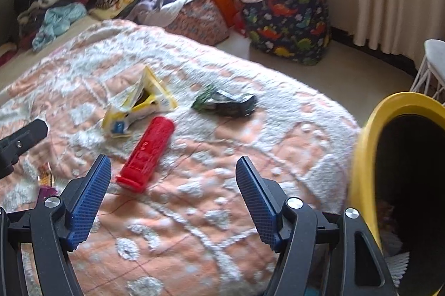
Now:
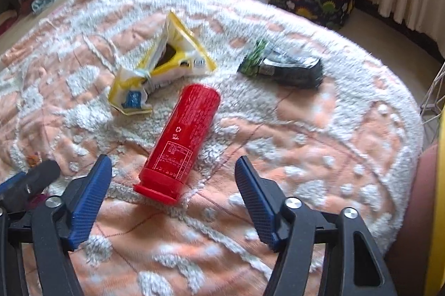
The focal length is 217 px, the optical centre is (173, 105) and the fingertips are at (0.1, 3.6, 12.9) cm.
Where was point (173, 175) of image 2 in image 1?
[140, 170]
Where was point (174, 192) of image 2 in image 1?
[141, 181]
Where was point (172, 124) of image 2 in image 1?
[142, 141]
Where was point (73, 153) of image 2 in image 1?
[75, 163]
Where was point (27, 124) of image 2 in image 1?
[38, 144]
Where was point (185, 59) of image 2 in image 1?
[154, 100]
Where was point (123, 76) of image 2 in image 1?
[112, 111]
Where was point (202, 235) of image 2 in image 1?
[159, 212]
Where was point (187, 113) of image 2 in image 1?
[151, 134]
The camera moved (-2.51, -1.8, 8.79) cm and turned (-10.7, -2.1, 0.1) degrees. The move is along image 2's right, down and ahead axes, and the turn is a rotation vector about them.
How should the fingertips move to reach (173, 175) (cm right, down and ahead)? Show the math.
In image 1: (140, 170)
Lens distortion: small
Corrected for the turn = (140, 170) rotated by (10.7, 2.1, -0.1) degrees = (149, 128)
Parallax in y = 128 - 175 = -47 px
Pixels from centre = 128 - 105 = 23 px
Depth = (focal length * move down - pixels from centre * move ahead) / parallax = (217 * (-1.8) - 23 * 8.79) / (-47) = (-390.6 - 202.17) / (-47) = -592.77 / (-47) = 12.6 cm
Right of the camera = (x - centre x) * depth / focal length = (173 - 173) * 12.6 / 217 = 0.0 cm
Down from the camera = (y - centre y) * depth / focal length = (175 - 105) * 12.6 / 217 = 4.1 cm
Offset = (right, down, depth) - fingertips = (0.0, 4.1, 12.6) - (0.1, 3.6, 12.9) = (-0.1, 0.5, -0.3) cm
Would the fingertips close on that exact spot? yes
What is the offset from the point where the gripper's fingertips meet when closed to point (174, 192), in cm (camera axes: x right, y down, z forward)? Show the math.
In image 1: (141, 181)
Lens distortion: small
Corrected for the turn = (141, 181) rotated by (10.7, 2.1, -0.1) degrees = (150, 138)
Parallax in y = 138 - 192 = -54 px
Pixels from centre = 138 - 105 = 33 px
Depth = (focal length * move down - pixels from centre * move ahead) / parallax = (217 * (-1.8) - 33 * 8.79) / (-54) = (-390.6 - 290.07) / (-54) = -680.67 / (-54) = 12.6 cm
Right of the camera: about 0.0 cm
Down from the camera: about 5.4 cm
Offset = (right, down, depth) - fingertips = (0.0, 5.4, 12.6) - (0.1, 3.6, 12.9) = (-0.1, 1.8, -0.3) cm
Would the fingertips close on that exact spot? maybe
